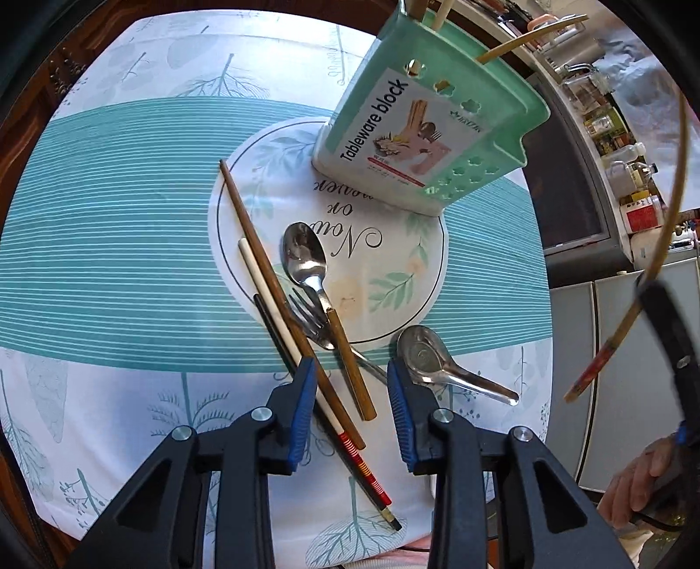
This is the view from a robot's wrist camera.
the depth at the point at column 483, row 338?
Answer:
Somewhere near 24.0 centimeters.
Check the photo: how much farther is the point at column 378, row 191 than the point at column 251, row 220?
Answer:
by 3.1 centimeters
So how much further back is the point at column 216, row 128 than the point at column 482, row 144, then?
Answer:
That's about 3.8 centimeters.
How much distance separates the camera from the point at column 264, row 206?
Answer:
About 17.6 centimeters.
